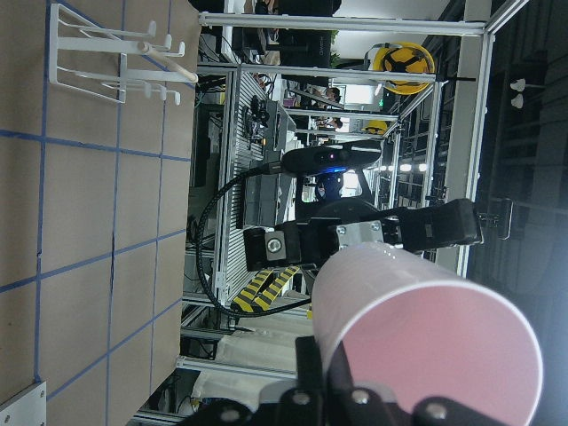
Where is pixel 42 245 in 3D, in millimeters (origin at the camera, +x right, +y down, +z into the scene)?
(-427, 54, 718)

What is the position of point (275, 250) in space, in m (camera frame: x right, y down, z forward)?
(-0.007, 0.023, 0.260)

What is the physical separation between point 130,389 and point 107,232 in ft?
1.538

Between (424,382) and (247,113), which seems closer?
(424,382)

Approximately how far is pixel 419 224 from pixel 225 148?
69.71 inches

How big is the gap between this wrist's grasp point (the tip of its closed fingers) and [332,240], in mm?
125

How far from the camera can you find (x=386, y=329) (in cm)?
21.0

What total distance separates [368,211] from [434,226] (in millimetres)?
71

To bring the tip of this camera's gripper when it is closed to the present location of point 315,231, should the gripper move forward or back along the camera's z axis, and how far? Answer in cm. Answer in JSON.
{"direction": "forward", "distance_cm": 11.7}

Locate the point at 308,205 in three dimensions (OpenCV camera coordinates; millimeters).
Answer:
(18, -8, 333)

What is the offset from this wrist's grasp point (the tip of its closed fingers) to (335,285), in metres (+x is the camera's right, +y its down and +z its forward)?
(0.007, -0.029, 0.003)

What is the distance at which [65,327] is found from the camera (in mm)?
804

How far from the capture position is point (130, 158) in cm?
99.0

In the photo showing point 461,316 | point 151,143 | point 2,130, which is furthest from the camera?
point 151,143

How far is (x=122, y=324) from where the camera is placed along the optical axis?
1.030 metres

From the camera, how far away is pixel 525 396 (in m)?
0.142

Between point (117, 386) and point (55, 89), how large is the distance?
2.382 feet

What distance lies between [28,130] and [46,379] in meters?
0.453

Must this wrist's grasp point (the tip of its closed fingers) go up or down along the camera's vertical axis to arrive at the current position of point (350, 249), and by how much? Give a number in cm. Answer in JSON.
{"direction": "up", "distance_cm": 4.1}

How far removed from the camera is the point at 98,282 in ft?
2.974

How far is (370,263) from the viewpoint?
0.536 ft

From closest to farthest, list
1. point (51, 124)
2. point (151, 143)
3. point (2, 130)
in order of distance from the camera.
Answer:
point (2, 130)
point (51, 124)
point (151, 143)

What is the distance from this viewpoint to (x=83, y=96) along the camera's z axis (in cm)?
79.2

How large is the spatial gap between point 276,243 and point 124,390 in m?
1.016

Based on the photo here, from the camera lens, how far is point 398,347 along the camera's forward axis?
0.663ft

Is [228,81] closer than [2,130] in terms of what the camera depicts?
No
